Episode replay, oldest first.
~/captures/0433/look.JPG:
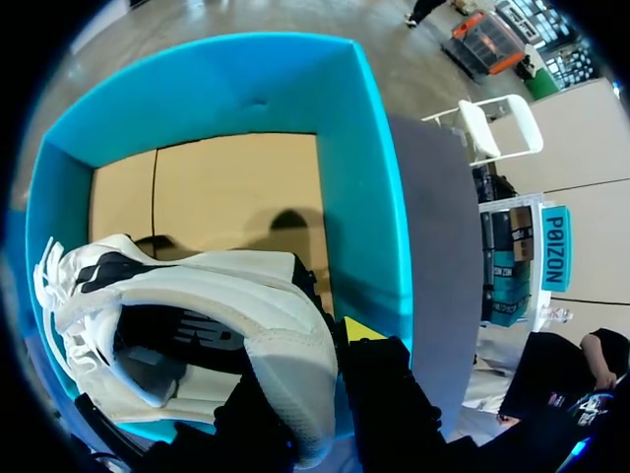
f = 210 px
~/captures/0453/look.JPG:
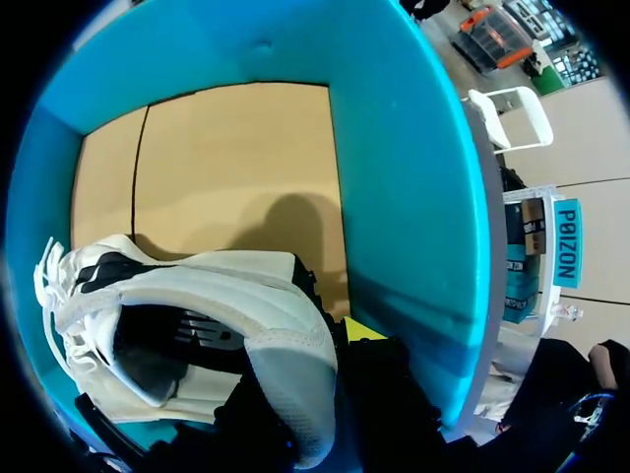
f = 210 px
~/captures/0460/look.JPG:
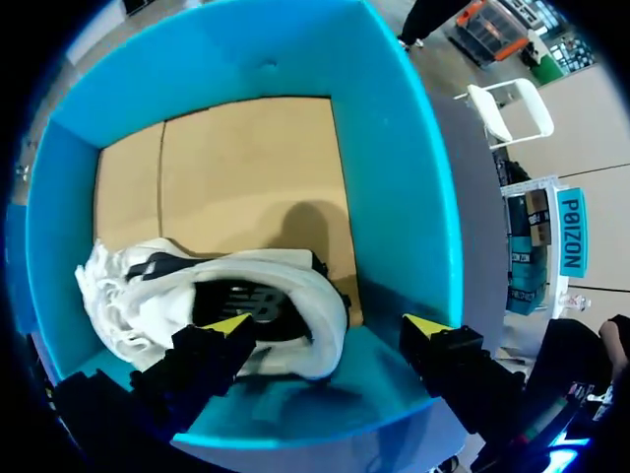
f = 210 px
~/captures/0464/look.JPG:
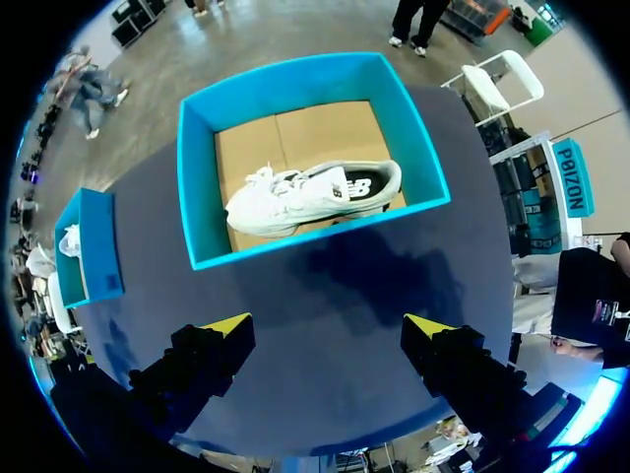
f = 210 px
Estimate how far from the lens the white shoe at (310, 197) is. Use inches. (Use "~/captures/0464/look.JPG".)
The camera sees the white shoe at (310, 197) at a depth of 11.1 in.

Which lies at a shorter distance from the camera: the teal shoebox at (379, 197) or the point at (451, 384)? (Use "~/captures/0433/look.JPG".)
In the depth comparison of the teal shoebox at (379, 197) and the point at (451, 384), the closer one is the teal shoebox at (379, 197).

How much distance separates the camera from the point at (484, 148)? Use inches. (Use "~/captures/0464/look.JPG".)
Seen from the camera, the point at (484, 148) lies at a depth of 16.2 in.

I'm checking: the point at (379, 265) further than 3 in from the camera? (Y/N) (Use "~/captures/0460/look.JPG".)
Y

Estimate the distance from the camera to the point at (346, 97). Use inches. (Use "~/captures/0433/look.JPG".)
The distance between the camera and the point at (346, 97) comes out to 5.3 in.

